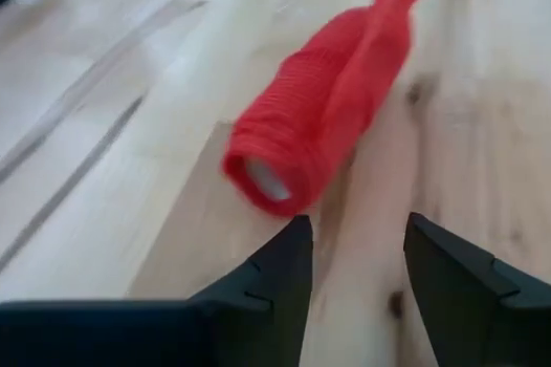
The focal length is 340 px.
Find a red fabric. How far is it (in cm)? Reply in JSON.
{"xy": [301, 126], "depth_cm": 10.4}
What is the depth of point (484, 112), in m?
0.167
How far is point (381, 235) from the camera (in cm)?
12.9
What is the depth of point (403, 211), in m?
0.136
